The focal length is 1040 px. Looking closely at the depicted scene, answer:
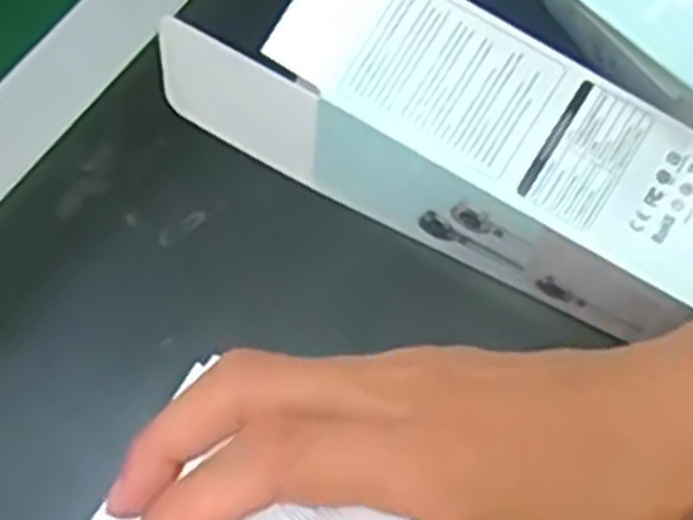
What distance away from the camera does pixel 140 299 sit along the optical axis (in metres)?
0.42

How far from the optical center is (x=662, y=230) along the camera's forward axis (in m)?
0.34

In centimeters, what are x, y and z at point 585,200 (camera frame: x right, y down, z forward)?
(8.1, -2.0, 34.6)

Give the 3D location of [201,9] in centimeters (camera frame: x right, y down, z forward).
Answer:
(-5.4, -9.3, 38.7)

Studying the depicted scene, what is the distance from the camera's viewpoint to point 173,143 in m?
0.42

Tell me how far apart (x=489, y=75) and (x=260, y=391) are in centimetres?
16.1

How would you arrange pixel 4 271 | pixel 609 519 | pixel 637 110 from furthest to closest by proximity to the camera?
pixel 4 271
pixel 637 110
pixel 609 519

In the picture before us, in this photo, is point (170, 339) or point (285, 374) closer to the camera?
point (285, 374)

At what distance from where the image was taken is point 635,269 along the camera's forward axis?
339 millimetres

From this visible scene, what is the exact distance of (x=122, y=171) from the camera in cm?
42.1

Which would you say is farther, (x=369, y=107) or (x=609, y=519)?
(x=369, y=107)

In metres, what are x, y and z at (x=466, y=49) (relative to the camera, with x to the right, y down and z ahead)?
(0.042, -0.075, 0.363)

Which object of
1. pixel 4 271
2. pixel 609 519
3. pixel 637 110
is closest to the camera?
pixel 609 519

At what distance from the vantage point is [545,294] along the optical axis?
0.39 m

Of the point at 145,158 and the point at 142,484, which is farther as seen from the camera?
the point at 145,158

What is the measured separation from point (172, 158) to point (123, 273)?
0.164 feet

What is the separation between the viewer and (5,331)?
1.371 feet

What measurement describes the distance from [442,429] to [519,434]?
0.064ft

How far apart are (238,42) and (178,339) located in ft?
0.41

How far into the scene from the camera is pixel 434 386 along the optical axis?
9.95 inches

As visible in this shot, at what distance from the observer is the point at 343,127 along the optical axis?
1.228ft

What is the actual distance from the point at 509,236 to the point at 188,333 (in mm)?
139
